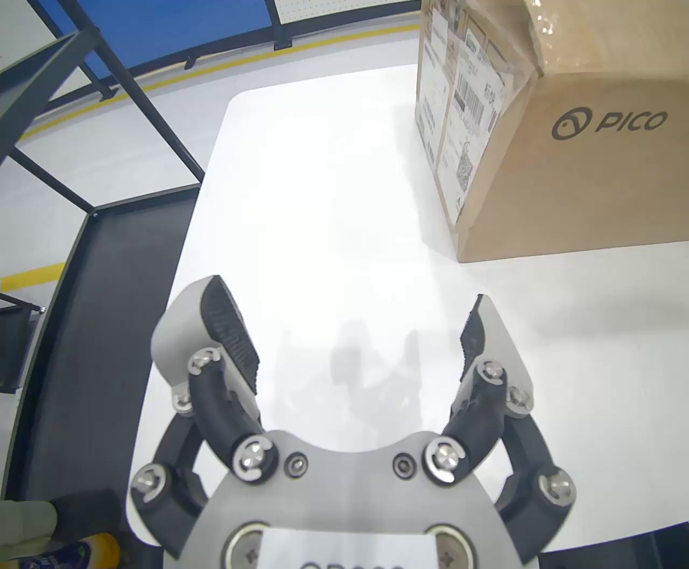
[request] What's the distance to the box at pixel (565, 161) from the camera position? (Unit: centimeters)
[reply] That's 14.5 centimeters.
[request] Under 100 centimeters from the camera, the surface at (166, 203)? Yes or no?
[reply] yes
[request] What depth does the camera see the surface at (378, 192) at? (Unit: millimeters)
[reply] Roughly 296 millimeters from the viewpoint.
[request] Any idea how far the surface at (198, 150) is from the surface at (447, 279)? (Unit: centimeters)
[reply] Approximately 160.7 centimeters.
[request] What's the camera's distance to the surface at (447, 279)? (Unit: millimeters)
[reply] Roughly 239 millimeters.
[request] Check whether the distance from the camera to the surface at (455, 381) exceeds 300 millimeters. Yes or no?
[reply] no
